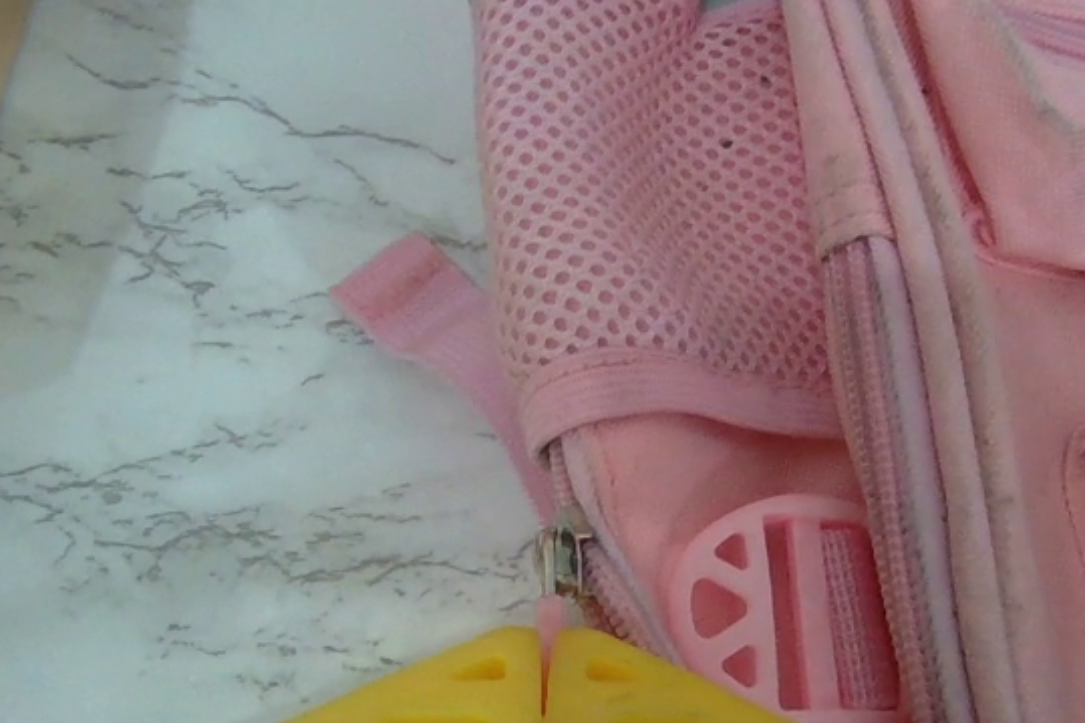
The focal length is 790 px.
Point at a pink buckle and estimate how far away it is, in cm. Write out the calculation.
Location: (773, 603)
Edge pixels: (681, 651), (882, 609)
Size in the image = sqrt((882 - 681)^2 + (651 - 609)^2) = 205 px
Real size: about 2.8 cm
Distance = focal length * real size / size in the image = 790 * 2.8 / 205 = 10.8 cm
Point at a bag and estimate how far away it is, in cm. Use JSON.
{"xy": [818, 355], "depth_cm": 11.9}
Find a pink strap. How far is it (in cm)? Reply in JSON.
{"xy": [403, 315], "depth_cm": 16.4}
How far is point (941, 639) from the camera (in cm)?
9.5
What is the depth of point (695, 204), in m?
0.124
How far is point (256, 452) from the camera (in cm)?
16.0
